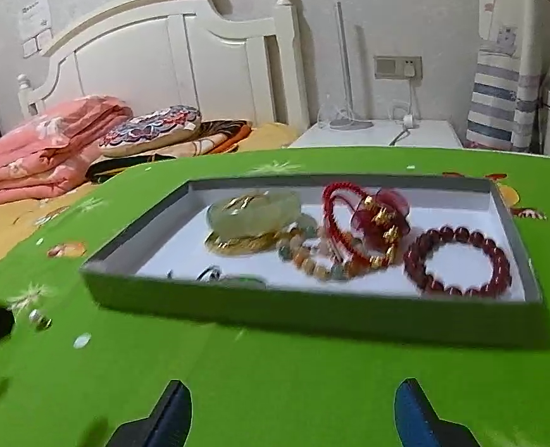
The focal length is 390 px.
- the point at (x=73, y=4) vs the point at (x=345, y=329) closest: the point at (x=345, y=329)
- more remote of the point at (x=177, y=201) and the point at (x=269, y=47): the point at (x=269, y=47)
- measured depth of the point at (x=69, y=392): 19.2 cm
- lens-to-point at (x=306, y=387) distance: 17.5 cm
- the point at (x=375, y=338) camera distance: 19.6 cm
